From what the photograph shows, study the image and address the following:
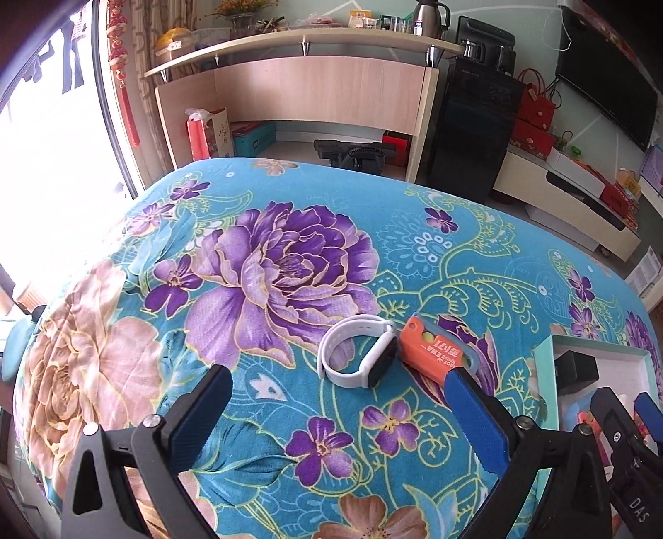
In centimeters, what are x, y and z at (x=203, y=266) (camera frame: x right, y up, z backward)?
(-13.7, 2.6, -23.5)

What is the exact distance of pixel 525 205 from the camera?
116.8 centimetres

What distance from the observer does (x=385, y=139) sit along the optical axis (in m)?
1.19

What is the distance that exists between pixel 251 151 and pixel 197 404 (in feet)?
5.09

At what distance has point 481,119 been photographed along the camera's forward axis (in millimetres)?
779

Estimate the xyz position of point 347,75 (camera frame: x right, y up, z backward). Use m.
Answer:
(0.056, 1.073, -0.918)

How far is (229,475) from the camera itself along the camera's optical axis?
0.421 ft

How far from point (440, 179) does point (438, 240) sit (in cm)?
102.3

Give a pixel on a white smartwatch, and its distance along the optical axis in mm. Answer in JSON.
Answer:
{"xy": [356, 353], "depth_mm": 194}

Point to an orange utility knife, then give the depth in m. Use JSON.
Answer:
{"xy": [435, 353], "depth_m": 0.175}

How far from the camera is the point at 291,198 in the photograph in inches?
12.24

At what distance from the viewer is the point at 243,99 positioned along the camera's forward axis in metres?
1.11

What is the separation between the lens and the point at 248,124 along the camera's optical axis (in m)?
1.23

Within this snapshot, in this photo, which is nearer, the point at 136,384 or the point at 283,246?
the point at 136,384

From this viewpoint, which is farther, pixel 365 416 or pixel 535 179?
pixel 535 179

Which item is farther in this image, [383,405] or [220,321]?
[220,321]

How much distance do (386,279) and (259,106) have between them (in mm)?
1488

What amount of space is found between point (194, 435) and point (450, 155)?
1274 millimetres

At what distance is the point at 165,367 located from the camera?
0.559 ft
